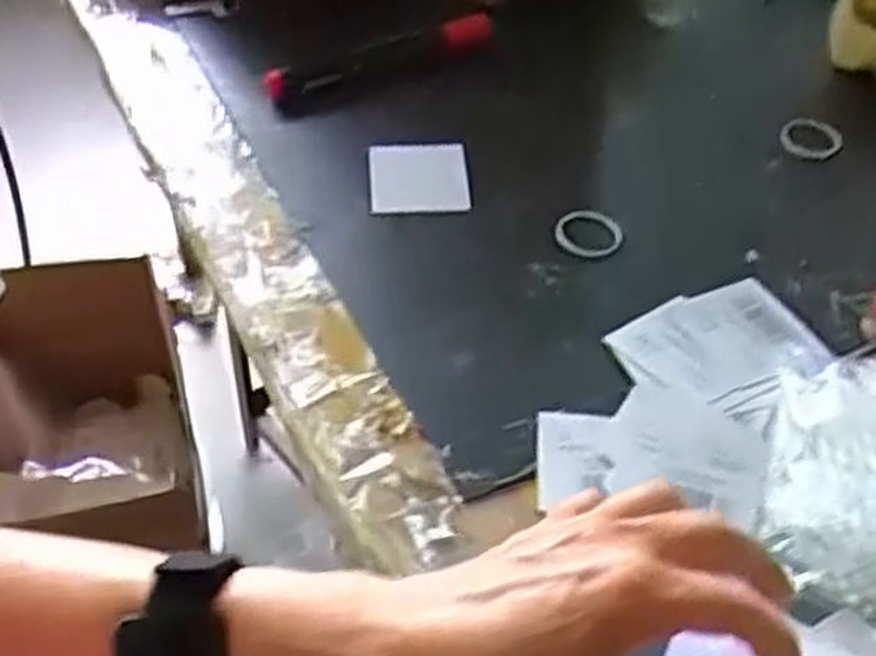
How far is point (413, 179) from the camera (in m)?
0.54
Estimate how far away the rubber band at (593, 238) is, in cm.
51.3
